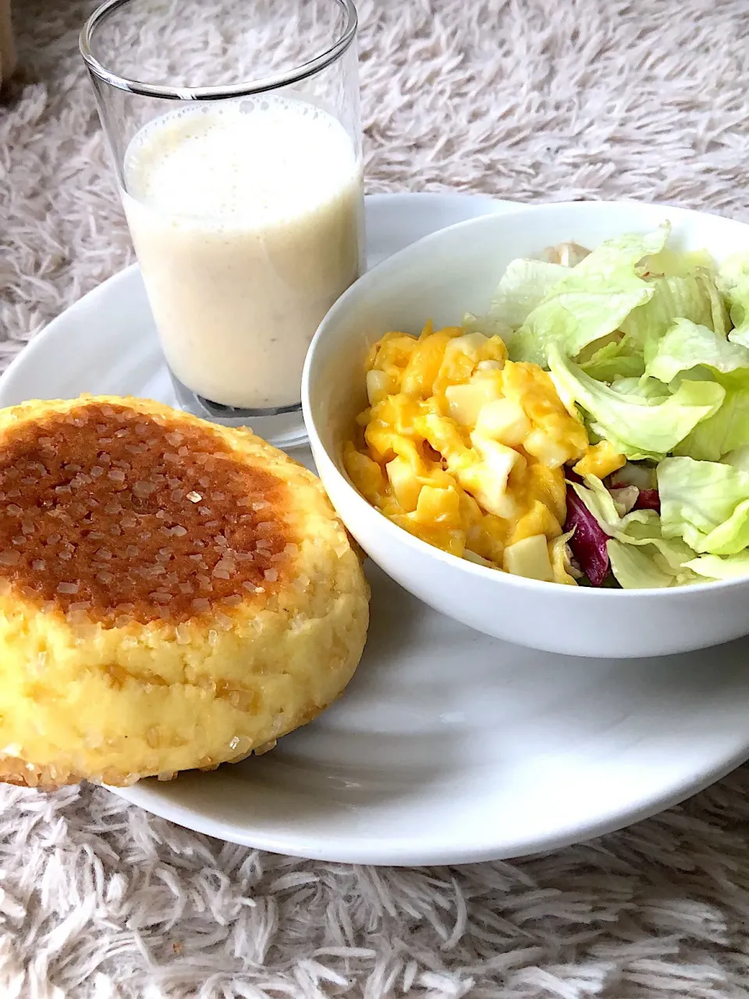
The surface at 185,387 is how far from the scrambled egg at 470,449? About 4.3 inches, straight-line.
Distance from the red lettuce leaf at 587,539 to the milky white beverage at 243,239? approx 4.7 inches
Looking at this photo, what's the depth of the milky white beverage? Somewhere near 16.1 inches.
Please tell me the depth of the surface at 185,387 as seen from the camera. I'd estimate 17.9 inches.
